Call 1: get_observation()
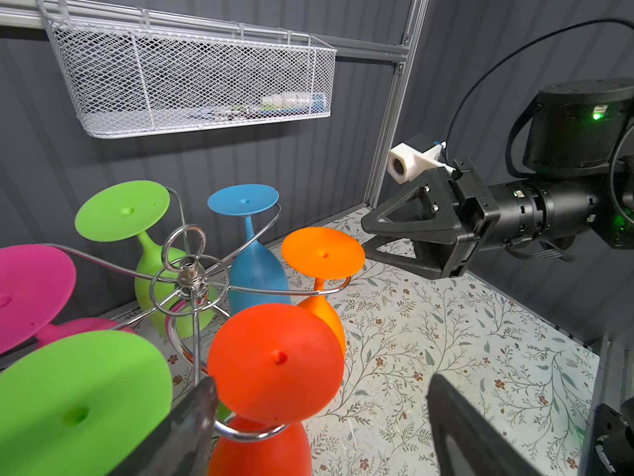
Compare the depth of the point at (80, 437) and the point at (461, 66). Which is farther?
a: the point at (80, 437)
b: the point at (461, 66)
b
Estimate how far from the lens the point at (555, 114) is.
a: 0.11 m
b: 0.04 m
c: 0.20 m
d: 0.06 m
c
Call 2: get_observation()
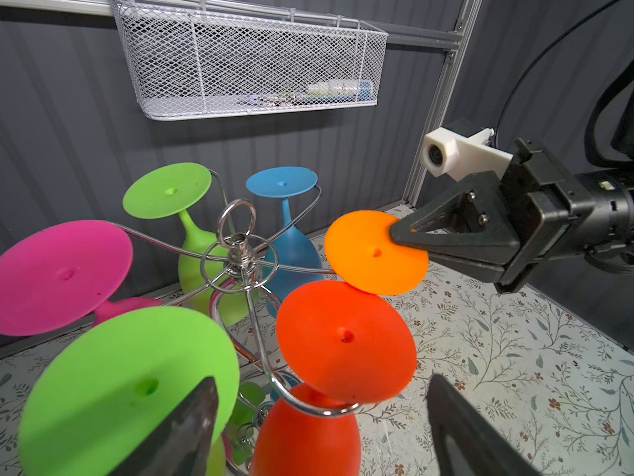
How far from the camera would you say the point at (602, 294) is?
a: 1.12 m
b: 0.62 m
b
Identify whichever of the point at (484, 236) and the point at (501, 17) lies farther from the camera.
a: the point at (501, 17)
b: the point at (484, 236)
a
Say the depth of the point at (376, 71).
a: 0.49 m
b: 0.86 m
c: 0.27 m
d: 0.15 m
a
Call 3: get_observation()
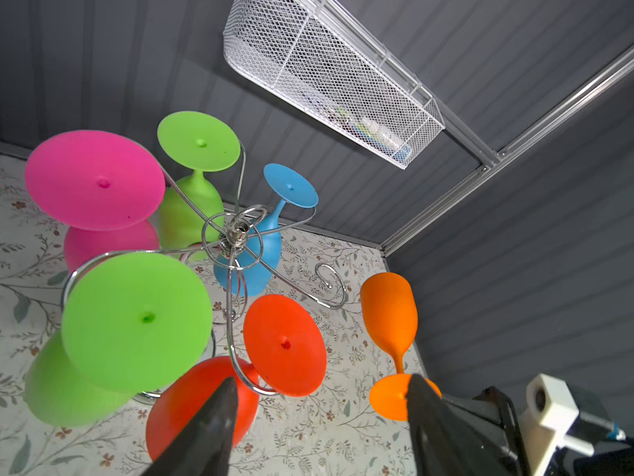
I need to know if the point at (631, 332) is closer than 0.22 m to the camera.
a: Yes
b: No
b
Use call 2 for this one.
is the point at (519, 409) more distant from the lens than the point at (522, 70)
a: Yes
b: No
b
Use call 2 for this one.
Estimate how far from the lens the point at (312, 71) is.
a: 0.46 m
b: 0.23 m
a
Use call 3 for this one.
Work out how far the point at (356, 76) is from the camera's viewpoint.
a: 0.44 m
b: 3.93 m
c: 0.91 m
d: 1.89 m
a
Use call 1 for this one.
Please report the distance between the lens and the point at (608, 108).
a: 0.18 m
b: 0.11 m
a
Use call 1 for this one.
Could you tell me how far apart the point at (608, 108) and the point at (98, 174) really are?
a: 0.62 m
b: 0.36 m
a
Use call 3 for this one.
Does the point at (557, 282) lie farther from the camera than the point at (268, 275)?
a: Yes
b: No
a
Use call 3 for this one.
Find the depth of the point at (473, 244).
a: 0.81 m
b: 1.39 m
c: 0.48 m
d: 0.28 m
a
